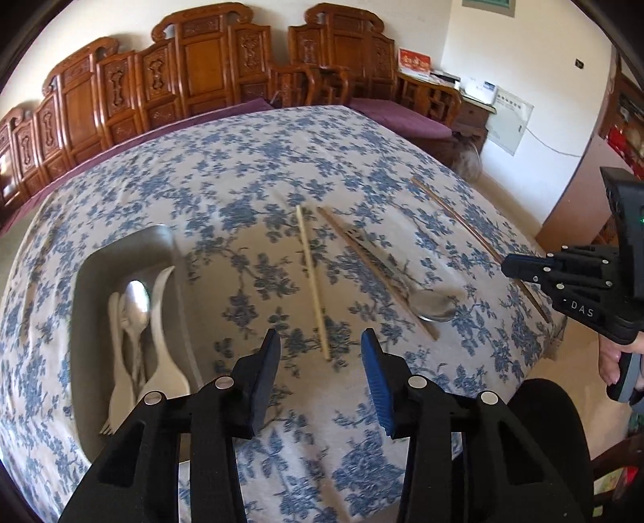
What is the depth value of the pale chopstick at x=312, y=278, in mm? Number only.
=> 240
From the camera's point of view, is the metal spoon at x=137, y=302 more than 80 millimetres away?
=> yes
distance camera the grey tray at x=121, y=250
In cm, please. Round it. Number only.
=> 19
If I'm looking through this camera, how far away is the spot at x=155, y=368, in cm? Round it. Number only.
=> 17
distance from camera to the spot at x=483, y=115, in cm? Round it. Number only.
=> 114
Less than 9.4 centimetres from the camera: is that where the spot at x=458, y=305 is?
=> no
